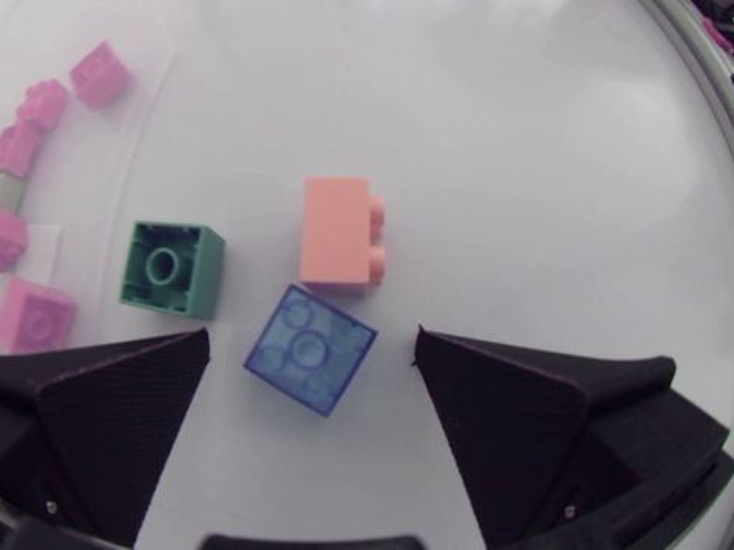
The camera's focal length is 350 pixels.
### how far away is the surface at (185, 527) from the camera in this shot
Roughly 10.3 cm.

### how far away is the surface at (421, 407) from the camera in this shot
Roughly 11.6 cm.

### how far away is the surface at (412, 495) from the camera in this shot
Roughly 11.0 cm.

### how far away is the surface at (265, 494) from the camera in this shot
Roughly 10.9 cm.

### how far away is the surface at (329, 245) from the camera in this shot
Roughly 9.4 cm.

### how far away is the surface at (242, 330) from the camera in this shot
Roughly 12.0 cm.

